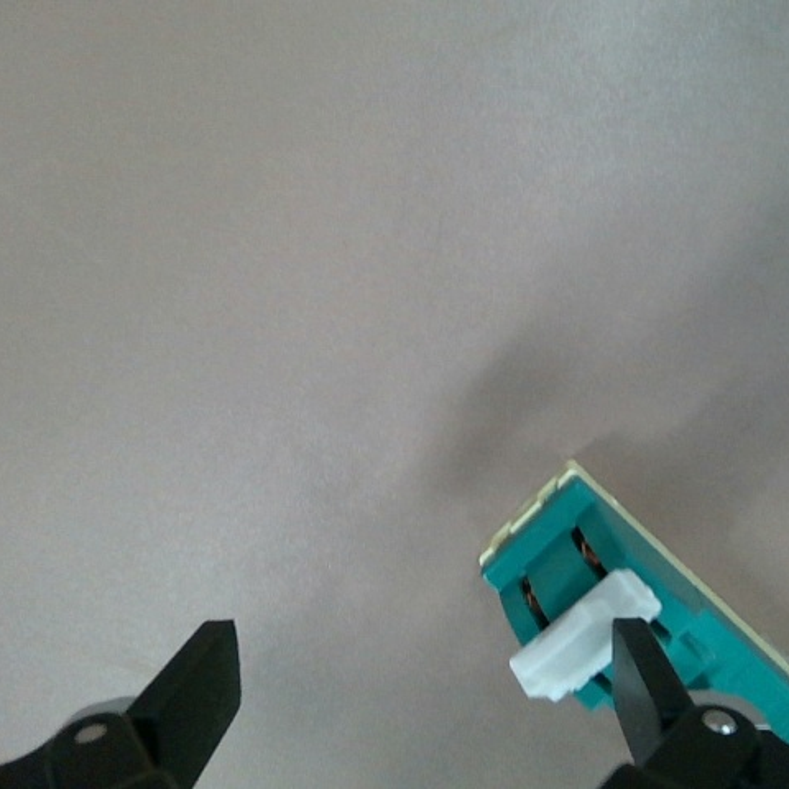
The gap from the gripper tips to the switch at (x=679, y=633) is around 6.8 cm.
